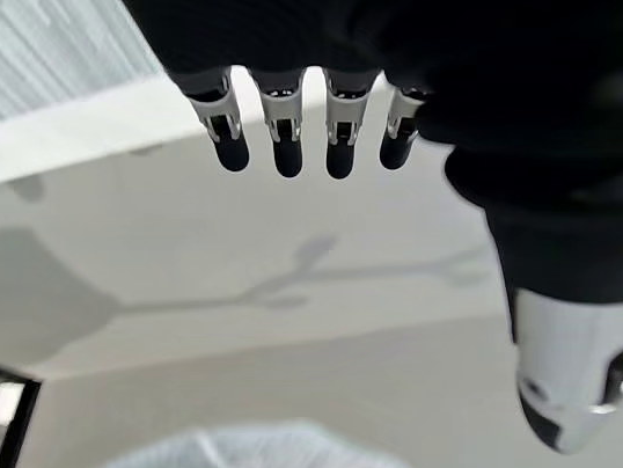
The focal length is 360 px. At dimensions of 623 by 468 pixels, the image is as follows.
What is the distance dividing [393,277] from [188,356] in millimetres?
462

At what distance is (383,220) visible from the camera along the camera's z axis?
414mm

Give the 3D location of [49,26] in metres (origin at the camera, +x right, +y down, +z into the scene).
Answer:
(-0.666, -0.529, 1.000)

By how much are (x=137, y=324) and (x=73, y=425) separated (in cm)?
31.0

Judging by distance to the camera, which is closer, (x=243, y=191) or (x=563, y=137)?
(x=563, y=137)

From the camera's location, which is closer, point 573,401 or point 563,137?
point 563,137

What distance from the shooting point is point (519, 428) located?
510mm

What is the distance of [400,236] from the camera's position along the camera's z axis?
0.44 m

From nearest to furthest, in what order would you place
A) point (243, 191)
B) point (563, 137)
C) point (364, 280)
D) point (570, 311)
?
point (563, 137) → point (570, 311) → point (243, 191) → point (364, 280)

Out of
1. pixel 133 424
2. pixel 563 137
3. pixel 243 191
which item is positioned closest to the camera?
pixel 563 137

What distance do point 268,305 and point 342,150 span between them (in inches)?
16.23

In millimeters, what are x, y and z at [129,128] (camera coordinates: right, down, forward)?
(-164, -95, 347)

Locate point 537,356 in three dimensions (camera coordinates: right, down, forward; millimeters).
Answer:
(65, 35, 98)

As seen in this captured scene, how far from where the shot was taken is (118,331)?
25.49 inches

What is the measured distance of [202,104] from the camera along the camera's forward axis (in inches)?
6.05

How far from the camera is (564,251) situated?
71mm

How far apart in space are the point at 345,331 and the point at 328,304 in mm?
117

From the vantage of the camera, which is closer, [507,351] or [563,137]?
[563,137]

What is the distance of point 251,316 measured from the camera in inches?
23.76

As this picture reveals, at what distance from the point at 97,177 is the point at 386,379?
0.50 metres

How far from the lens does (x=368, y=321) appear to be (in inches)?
24.43

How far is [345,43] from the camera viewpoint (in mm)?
69

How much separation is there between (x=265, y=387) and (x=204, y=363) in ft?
0.47
